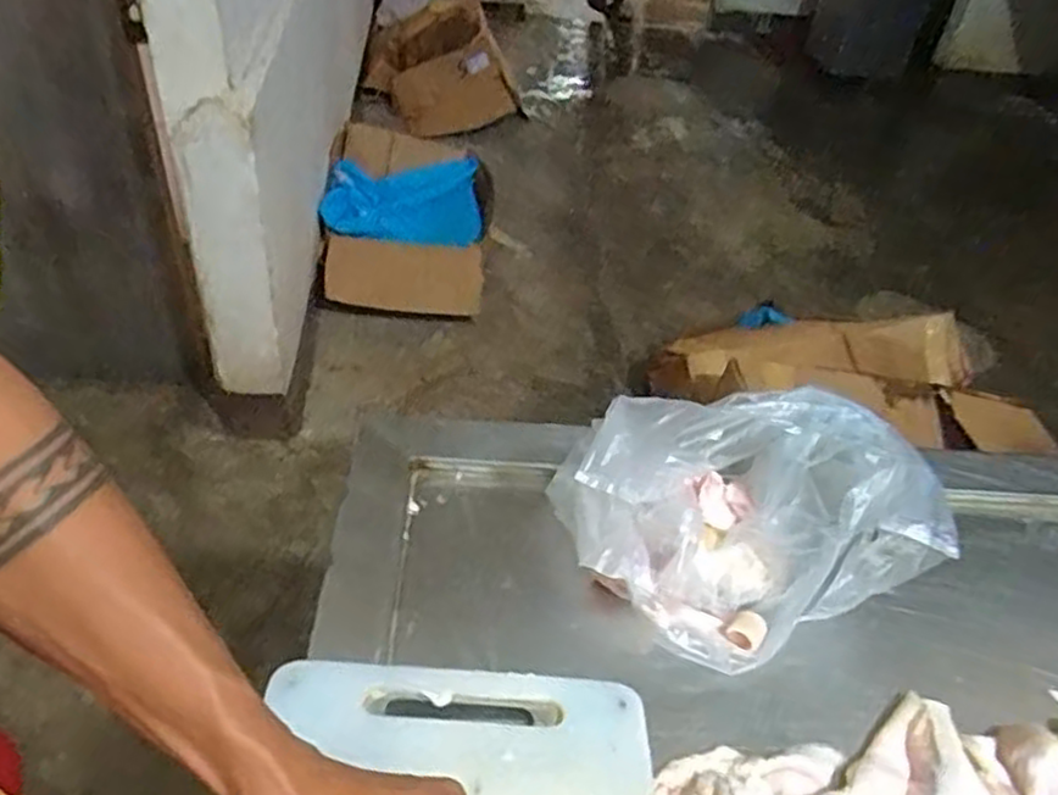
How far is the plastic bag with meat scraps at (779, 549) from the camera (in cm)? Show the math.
Opposite edges: (556, 517), (953, 517)
Actual size ≈ 29.0 cm
Size in the image = 953 − 556 = 397 px
Focal length ≈ 830 px
Depth = focal length × actual size ÷ size in the image = 830 × 29.0 ÷ 397 = 60.6 cm
